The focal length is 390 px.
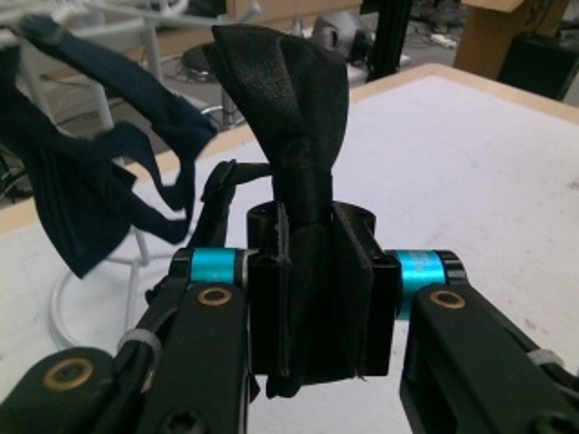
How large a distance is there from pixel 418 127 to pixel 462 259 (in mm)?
245

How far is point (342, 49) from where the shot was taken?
7.741 ft

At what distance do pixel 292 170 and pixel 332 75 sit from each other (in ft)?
0.09

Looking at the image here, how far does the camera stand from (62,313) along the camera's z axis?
283 millimetres

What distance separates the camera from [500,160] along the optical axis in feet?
1.56

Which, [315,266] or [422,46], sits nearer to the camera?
[315,266]

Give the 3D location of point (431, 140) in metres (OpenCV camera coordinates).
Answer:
(0.179, -0.097, 0.505)

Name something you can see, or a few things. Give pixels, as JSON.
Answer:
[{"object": "dark navy bow tie", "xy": [76, 163]}]

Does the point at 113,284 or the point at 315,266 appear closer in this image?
the point at 315,266

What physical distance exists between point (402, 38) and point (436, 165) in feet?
3.82

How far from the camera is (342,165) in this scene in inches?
17.80

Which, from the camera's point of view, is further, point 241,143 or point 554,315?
point 241,143

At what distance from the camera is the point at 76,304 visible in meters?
0.29

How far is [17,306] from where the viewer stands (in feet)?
0.93

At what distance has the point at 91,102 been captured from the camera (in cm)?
198.3

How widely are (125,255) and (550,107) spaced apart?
0.66 m

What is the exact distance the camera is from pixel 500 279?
1.087ft

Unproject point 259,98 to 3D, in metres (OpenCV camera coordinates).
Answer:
(-0.007, -0.026, 0.087)
